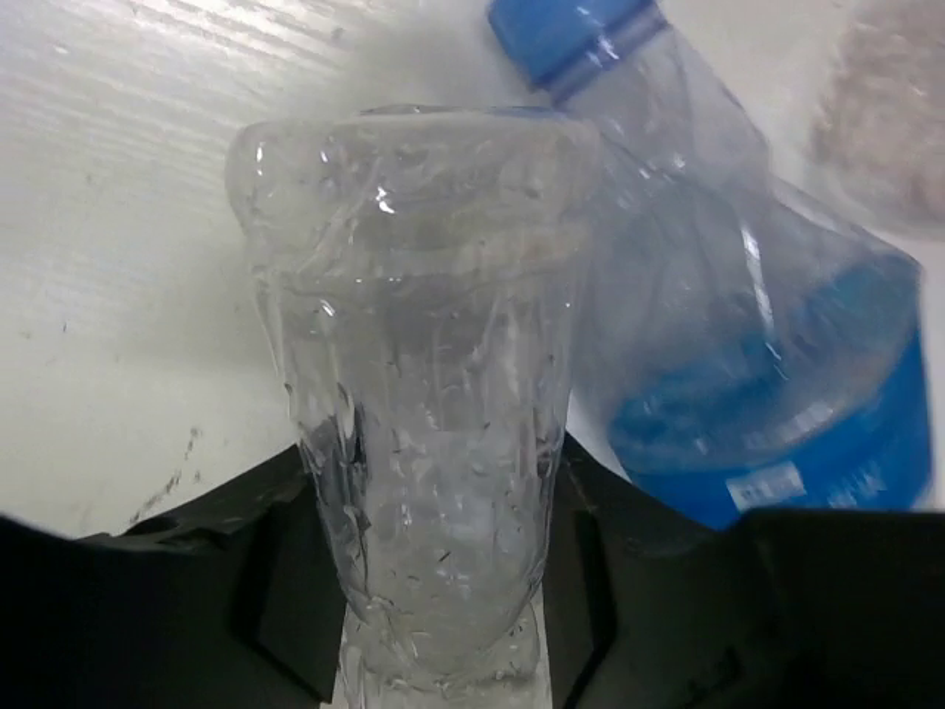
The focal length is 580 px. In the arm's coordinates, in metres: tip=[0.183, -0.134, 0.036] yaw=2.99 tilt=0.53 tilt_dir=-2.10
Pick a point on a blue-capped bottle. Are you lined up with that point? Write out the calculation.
Blue-capped bottle: pixel (768, 399)
Going straight down, the gripper lands at: (448, 424)
Gap right in the picture ≈ 0.067 m
Gap up in the picture ≈ 0.015 m
Picture right, in the arm's axes = (cos(yaw), sin(yaw)) = (cos(2.99), sin(2.99)) = (-0.989, 0.151)
Picture up, in the arm's axes = (-sin(yaw), cos(yaw)) = (-0.151, -0.989)
Move = gap right × picture right + gap up × picture up = 0.067 × (-0.989, 0.151) + 0.015 × (-0.151, -0.989) = (-0.069, -0.005) m
New position = tip + move = (0.183, -0.134) + (-0.069, -0.005) = (0.114, -0.139) m
Distance to move = √((-0.069)² + (-0.005)²) = 0.069 m
Lined up (within 0.02 m)? 0.069 ≥ 0.02, so no
